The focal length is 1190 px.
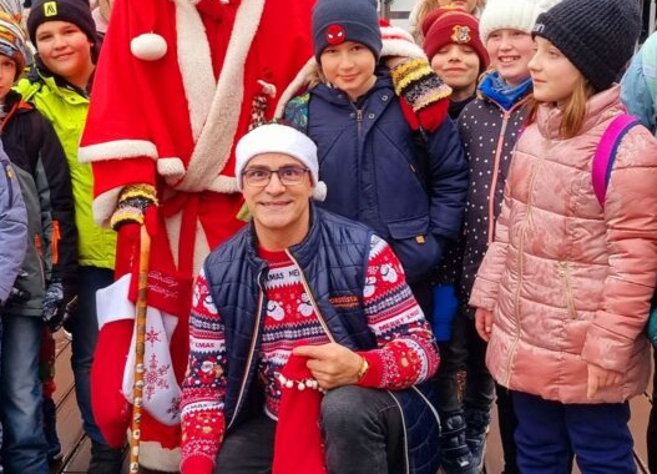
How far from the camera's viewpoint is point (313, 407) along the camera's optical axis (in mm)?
2931

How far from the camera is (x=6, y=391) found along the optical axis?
138 inches

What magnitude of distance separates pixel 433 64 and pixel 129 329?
3.94 feet

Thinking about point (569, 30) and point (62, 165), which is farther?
point (62, 165)

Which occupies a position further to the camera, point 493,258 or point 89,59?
point 89,59

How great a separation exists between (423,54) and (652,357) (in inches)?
40.4

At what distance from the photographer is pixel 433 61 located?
360cm

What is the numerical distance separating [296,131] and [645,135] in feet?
2.76

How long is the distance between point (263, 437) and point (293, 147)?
2.47 ft

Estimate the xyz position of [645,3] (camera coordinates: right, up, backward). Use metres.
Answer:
(2.97, 2.20, -11.43)

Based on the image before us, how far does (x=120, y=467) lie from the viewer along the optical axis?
3831 millimetres

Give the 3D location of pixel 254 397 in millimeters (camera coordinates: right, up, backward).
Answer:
(-196, -426, -3155)

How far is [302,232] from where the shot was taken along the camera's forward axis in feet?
9.89

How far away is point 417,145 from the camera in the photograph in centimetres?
327

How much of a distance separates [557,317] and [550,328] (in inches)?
1.3

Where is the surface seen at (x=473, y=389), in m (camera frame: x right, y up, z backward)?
(0.44, -0.47, -3.71)

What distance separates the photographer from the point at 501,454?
4.09 m

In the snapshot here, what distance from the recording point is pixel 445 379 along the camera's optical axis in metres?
3.61

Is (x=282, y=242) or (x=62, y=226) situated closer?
(x=282, y=242)

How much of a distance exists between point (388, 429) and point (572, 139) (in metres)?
0.83

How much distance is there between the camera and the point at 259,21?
355 centimetres
